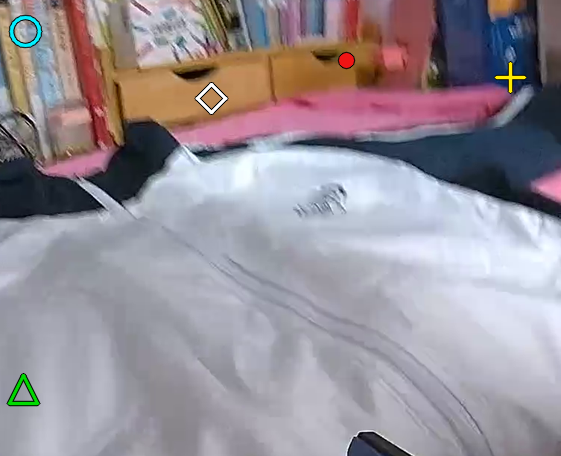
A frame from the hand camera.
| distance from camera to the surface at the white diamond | 73.3 centimeters |
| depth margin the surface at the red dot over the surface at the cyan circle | 26.7 centimeters |
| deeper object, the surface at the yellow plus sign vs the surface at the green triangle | The surface at the yellow plus sign |
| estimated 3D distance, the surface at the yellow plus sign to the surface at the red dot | 26.4 centimeters |
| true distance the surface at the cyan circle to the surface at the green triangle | 51.6 centimeters |
